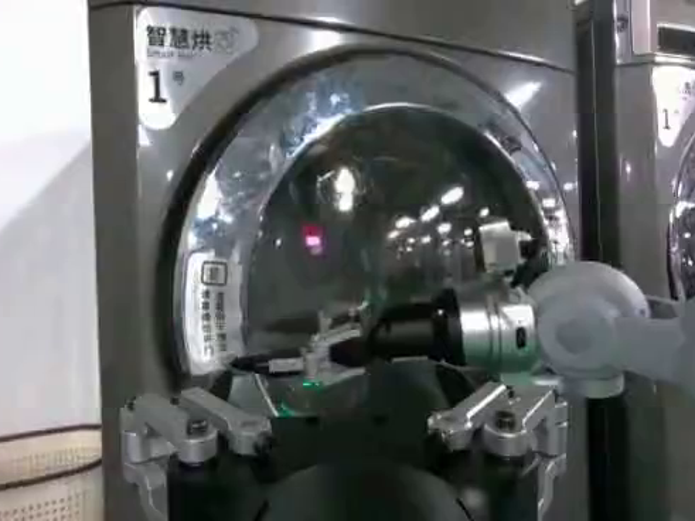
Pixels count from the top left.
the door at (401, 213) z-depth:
0.613 m
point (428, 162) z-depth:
0.623 m
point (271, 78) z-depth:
0.513 m
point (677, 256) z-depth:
0.776 m
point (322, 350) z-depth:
0.398 m
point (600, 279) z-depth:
0.393 m
